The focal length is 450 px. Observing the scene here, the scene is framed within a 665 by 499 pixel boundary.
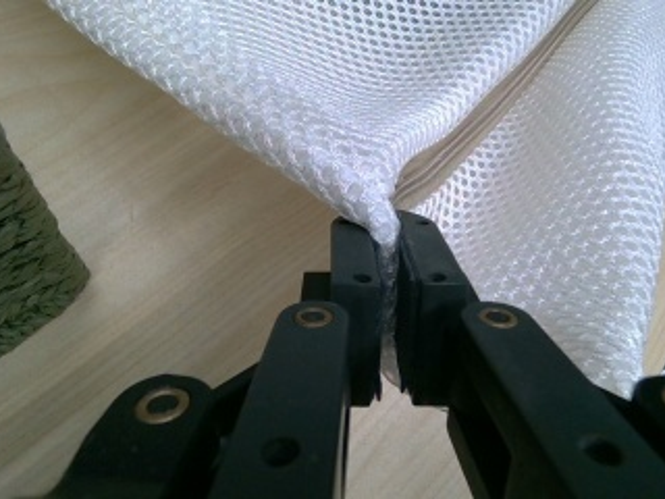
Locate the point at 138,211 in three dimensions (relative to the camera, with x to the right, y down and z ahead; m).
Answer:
(-0.067, -0.013, 0.158)

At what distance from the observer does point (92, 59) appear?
0.566ft

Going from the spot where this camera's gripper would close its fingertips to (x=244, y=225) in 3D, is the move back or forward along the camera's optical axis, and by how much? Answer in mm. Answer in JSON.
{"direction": "forward", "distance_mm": 55}

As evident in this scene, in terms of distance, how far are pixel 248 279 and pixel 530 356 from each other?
4.47 inches

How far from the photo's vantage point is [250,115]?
99 millimetres

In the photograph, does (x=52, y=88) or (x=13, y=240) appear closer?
(x=13, y=240)

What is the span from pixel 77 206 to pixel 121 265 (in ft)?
0.082

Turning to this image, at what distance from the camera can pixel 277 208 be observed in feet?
0.564

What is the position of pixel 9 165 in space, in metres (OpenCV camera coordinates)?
(-0.055, -0.014, 0.078)

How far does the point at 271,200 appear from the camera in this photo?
0.566ft

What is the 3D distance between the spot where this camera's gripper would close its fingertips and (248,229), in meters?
0.072

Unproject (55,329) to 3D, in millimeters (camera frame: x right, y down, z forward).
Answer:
(-84, 24, 139)

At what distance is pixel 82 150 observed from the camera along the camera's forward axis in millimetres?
160

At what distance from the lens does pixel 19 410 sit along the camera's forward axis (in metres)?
0.130

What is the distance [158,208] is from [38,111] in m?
0.054

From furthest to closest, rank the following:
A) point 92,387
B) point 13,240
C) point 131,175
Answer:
point 131,175 → point 92,387 → point 13,240

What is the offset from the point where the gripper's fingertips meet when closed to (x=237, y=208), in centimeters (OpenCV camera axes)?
(-4.9, -1.7, 5.7)

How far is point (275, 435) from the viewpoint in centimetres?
5.1

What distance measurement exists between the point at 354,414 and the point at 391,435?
15 mm

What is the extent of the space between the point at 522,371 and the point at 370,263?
0.107ft

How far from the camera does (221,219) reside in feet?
0.541

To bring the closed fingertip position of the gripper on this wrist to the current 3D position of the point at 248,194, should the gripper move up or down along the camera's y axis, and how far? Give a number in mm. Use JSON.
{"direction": "up", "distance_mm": 23}

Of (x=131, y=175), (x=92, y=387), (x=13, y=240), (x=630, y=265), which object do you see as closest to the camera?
(x=13, y=240)

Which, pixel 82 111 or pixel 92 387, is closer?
pixel 92 387

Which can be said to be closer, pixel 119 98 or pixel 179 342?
pixel 179 342

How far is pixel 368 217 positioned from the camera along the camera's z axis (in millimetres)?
93
